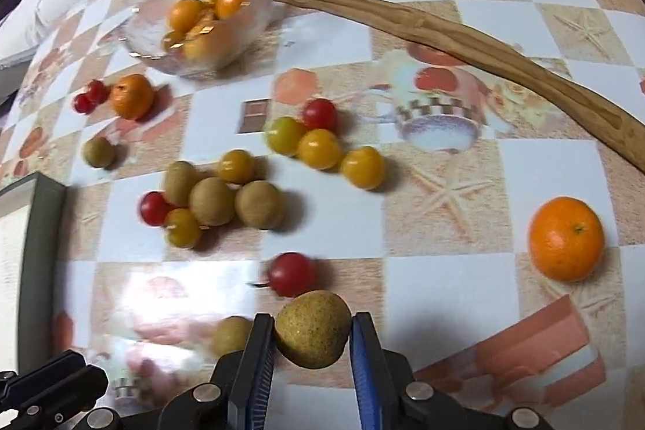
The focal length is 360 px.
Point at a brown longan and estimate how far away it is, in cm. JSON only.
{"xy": [312, 328], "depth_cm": 10.6}
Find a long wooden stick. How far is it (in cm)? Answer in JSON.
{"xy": [523, 72], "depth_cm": 16.5}
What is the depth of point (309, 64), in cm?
21.7
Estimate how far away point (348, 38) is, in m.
0.216
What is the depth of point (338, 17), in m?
0.225
